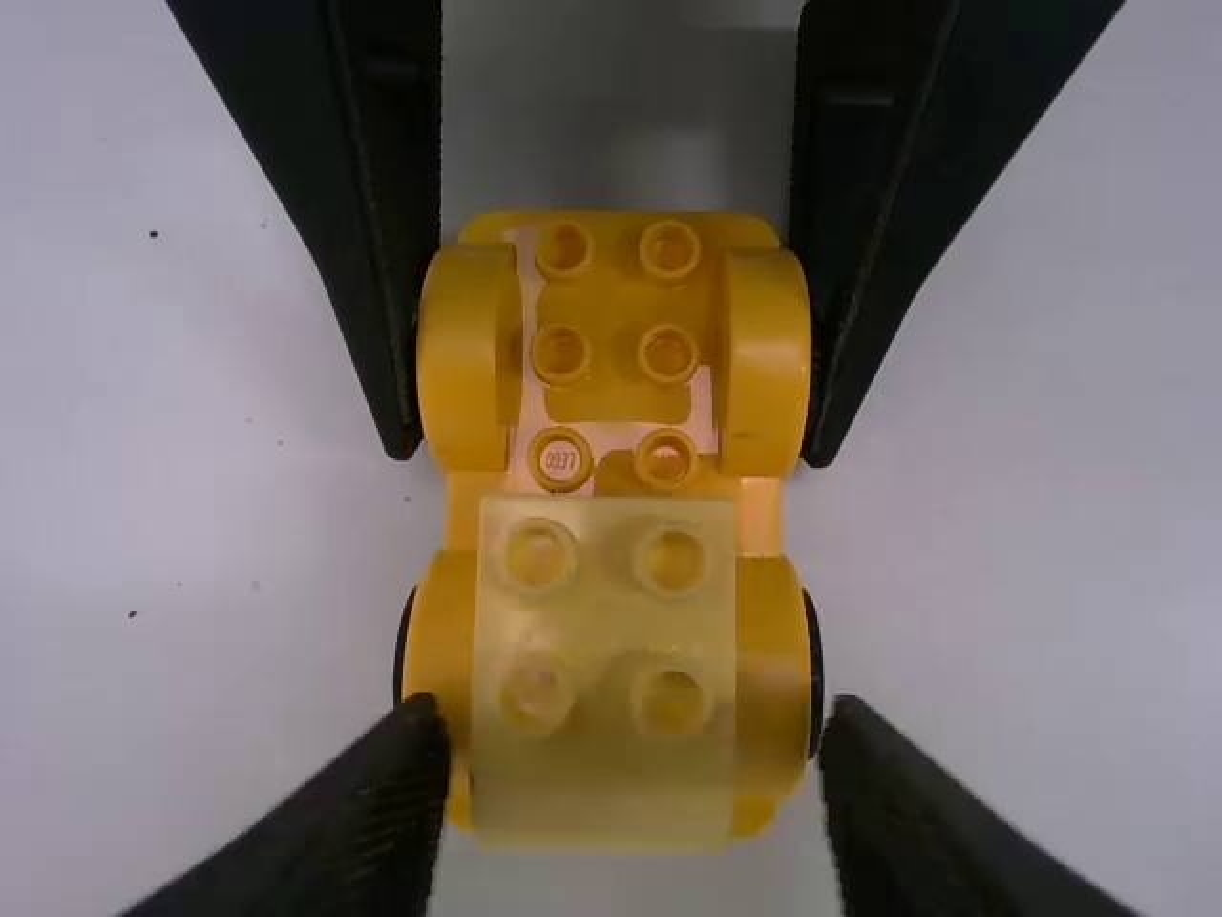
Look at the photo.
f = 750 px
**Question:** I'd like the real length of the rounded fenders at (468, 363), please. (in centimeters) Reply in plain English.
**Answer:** The estimated length of the rounded fenders at (468, 363) is 3 centimeters.

